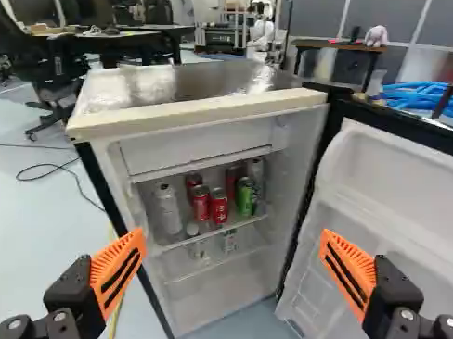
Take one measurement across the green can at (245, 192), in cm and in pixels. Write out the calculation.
True span ≈ 12.3 cm
Opposite edges: (245, 177), (245, 216)
Apparent span = 216 - 177 = 39 px
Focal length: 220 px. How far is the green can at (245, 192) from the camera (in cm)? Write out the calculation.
Distance from the camera = focal length * true span / apparent span = 220 * 12.3 / 39 = 69.4 cm
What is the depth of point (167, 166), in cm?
47.1
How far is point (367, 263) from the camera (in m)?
0.14
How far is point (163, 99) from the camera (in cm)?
37.8
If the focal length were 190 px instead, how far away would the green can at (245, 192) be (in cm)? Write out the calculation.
Distance from the camera = focal length * true span / apparent span = 190 * 12.3 / 39 = 59.9 cm
